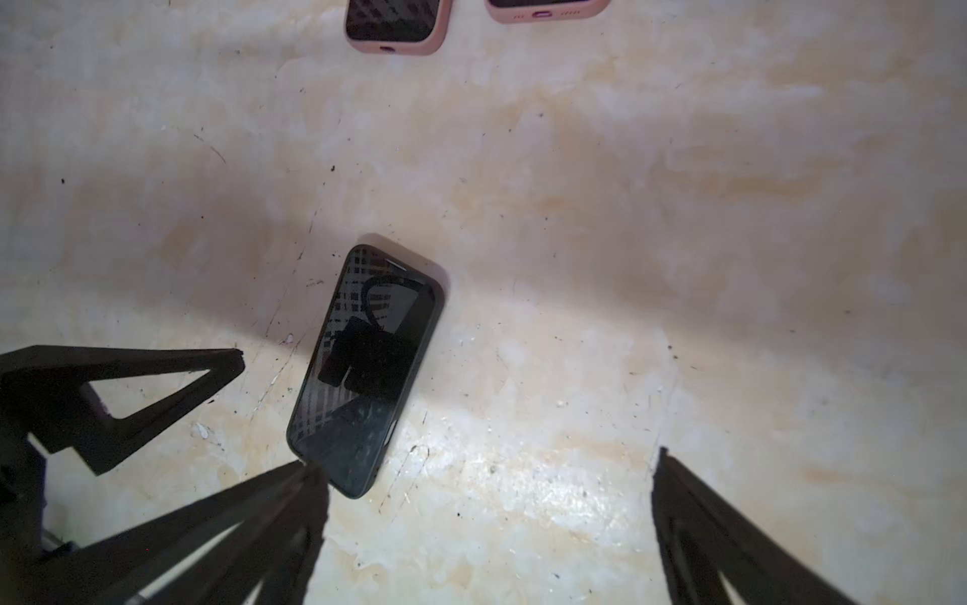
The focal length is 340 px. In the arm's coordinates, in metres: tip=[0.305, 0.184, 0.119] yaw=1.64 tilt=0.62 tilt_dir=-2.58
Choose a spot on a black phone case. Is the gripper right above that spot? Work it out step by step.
Black phone case: pixel (364, 246)
Where the gripper would land: (545, 401)
Offset right in the image ≈ -0.114 m
Offset up in the image ≈ 0.089 m
Image right, in the arm's axes = (cos(yaw), sin(yaw)) = (cos(1.64), sin(1.64)) = (-0.069, 0.998)
Image up, in the arm's axes = (-sin(yaw), cos(yaw)) = (-0.998, -0.069)
Move = offset right × image right + offset up × image up = -0.114 × (-0.069, 0.998) + 0.089 × (-0.998, -0.069) = (-0.081, -0.120) m
Goal = tip + move = (0.305, 0.184) + (-0.081, -0.120) = (0.224, 0.064) m
Distance to move = √((-0.081)² + (-0.120)²) = 0.145 m
Lined up (within 0.02 m)? 0.145 ≥ 0.02, so no
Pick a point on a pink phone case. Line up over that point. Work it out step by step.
Pink phone case: pixel (388, 47)
Where the gripper would land: (545, 401)
Offset right in the image ≈ -0.097 m
Offset up in the image ≈ 0.212 m
Image right, in the arm's axes = (cos(yaw), sin(yaw)) = (cos(1.64), sin(1.64)) = (-0.069, 0.998)
Image up, in the arm's axes = (-sin(yaw), cos(yaw)) = (-0.998, -0.069)
Move = offset right × image right + offset up × image up = -0.097 × (-0.069, 0.998) + 0.212 × (-0.998, -0.069) = (-0.205, -0.111) m
Goal = tip + move = (0.305, 0.184) + (-0.205, -0.111) = (0.100, 0.073) m
Distance to move = √((-0.205)² + (-0.111)²) = 0.233 m
Lined up before moving (within 0.02 m)? 0.233 ≥ 0.02, so no
